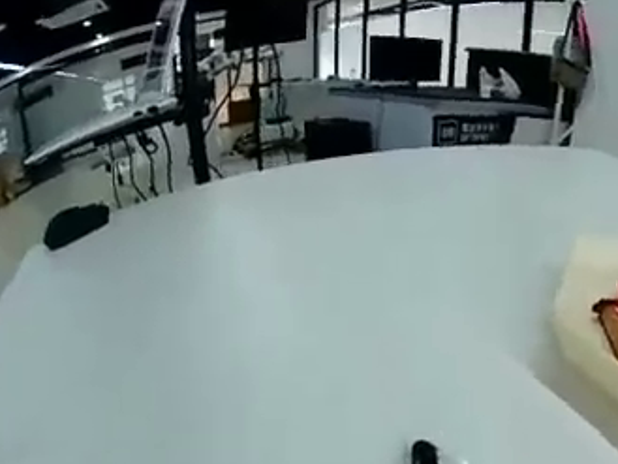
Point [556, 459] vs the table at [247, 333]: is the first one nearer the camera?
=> Yes.
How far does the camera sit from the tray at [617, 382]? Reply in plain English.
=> Estimated at 12.7 cm.
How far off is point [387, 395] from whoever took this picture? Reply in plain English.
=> Approximately 17.1 cm.
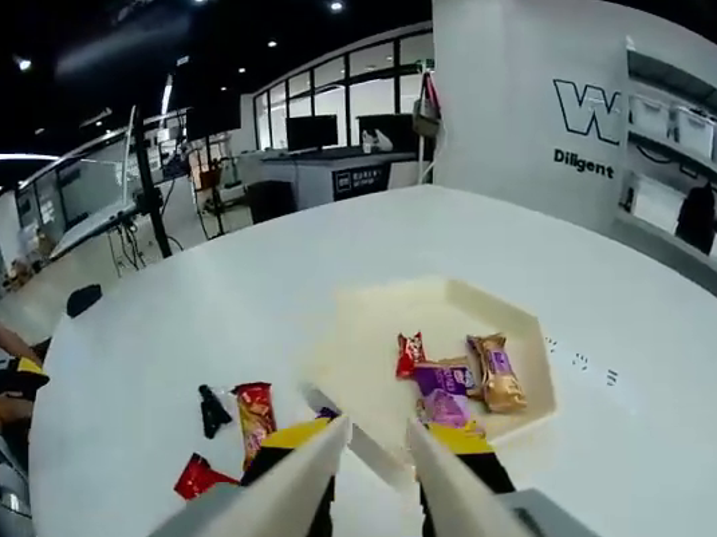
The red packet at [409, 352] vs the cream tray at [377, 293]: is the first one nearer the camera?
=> Yes.
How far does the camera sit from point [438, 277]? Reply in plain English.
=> Estimated at 31.1 cm.
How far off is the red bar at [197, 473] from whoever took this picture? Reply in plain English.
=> Approximately 13.1 cm.
